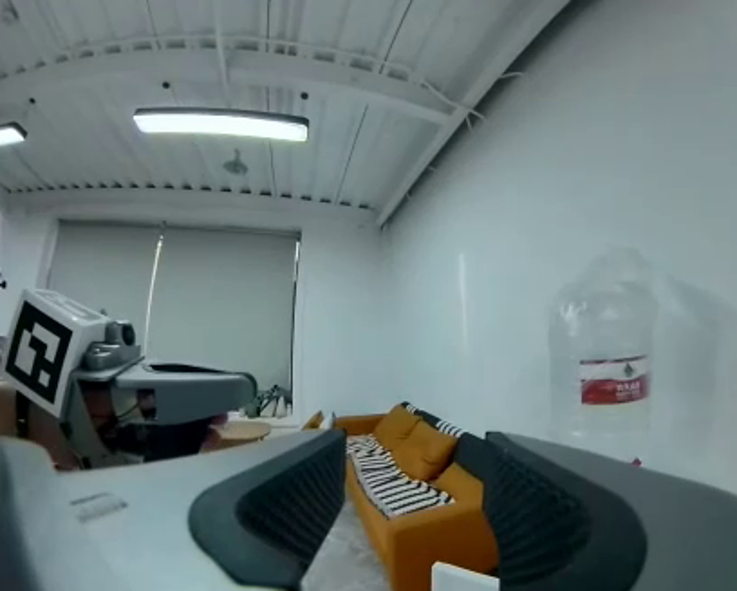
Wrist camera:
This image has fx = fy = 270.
### What is the depth value of point [438, 326]?
a) 6.4 ft b) 13.7 ft
a)

### What's the distance between point [320, 272] and point [376, 402]?
a) 2.7 ft b) 5.3 ft
b)

### From this vantage point, how far off is point [376, 402]?
a) 4.9 ft b) 9.7 ft
b)

### Depth check: is point [615, 98] in front of point [320, 272] from the camera's point of view?
a) Yes b) No
a)

### Let me know the depth of point [228, 315].
a) 10.1 ft b) 4.7 ft
a)

### point [539, 109] or point [192, 347] nearer to camera
a) point [539, 109] b) point [192, 347]
a)

